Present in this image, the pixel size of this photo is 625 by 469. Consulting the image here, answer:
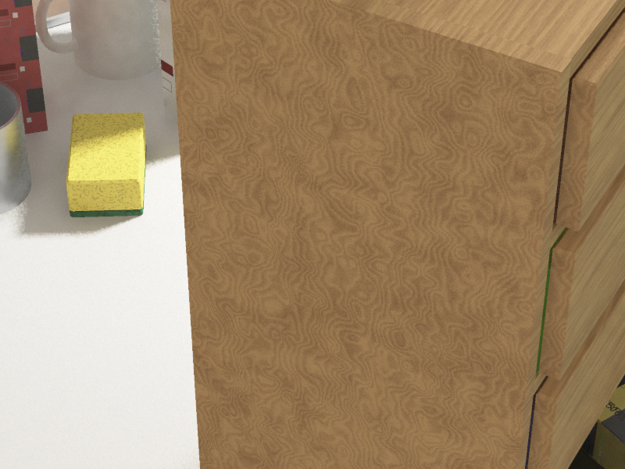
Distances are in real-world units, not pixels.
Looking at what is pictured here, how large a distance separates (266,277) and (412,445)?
127mm

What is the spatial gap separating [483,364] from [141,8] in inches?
31.42

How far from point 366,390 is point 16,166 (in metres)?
0.616

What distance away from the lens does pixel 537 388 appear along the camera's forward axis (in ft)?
3.197

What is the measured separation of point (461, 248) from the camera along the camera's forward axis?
0.889m

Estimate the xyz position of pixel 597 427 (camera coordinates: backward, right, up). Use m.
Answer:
(-1.147, 0.183, -0.124)

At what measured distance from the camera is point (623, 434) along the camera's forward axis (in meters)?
1.133

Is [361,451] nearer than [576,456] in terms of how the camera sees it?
Yes

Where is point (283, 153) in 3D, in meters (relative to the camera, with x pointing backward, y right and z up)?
(-0.914, -0.015, 0.041)

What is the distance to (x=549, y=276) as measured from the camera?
0.897 meters

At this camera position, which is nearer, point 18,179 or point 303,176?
point 303,176

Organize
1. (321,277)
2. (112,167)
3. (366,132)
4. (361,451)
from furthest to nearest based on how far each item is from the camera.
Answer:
(112,167), (361,451), (321,277), (366,132)

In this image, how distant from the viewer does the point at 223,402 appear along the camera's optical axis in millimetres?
1066

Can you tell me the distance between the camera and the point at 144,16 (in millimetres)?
1647

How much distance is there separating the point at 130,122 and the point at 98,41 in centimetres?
12.5

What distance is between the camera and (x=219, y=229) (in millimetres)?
974

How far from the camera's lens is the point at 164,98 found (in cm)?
162.3
